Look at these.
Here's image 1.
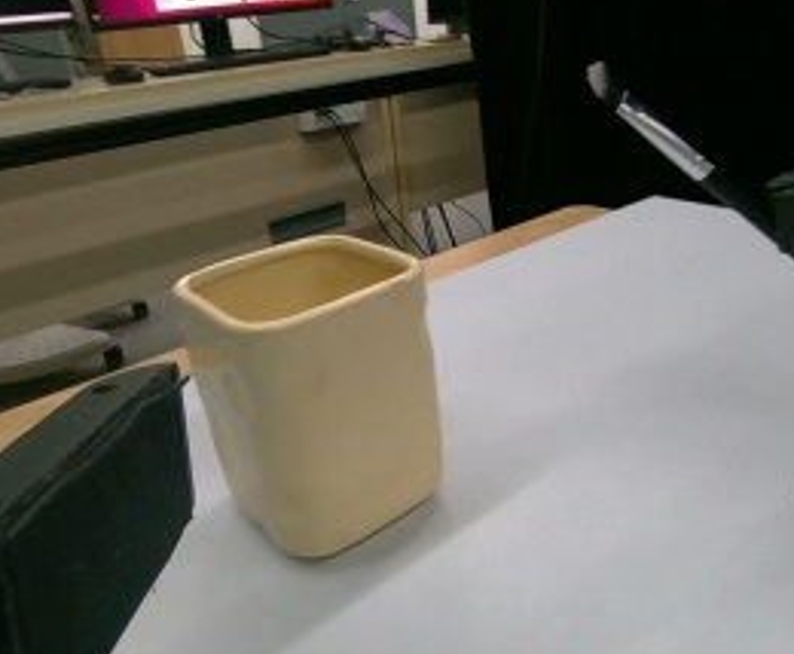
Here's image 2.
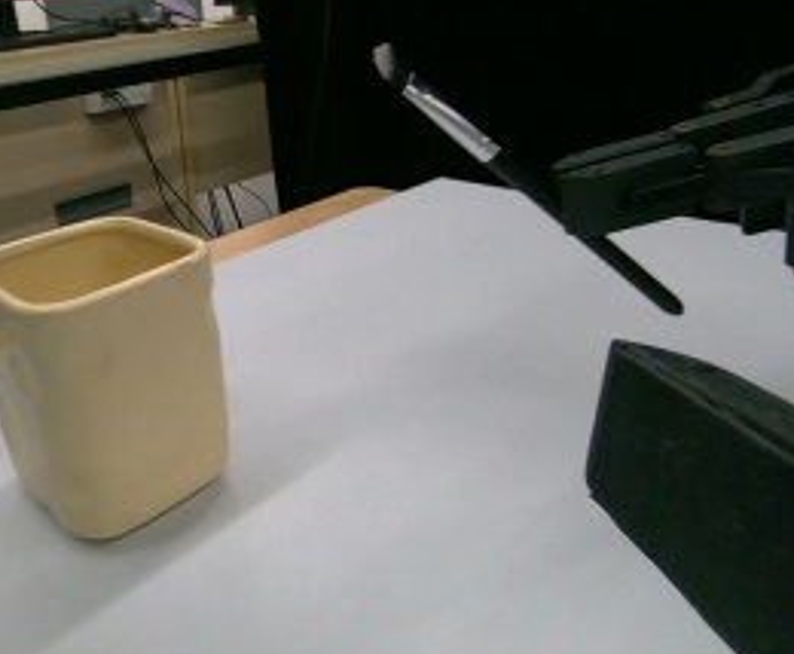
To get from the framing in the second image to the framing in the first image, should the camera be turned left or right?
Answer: left
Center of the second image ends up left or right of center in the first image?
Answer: right
